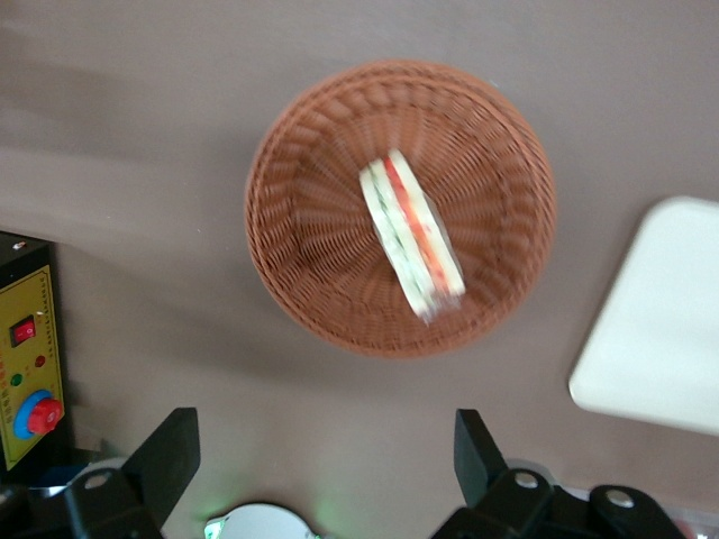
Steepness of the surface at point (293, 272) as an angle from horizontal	59 deg
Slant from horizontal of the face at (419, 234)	39 deg
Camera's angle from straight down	23 deg
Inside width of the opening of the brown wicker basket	27.4 centimeters
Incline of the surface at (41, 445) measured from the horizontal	89 deg
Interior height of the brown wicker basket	4.4 centimeters
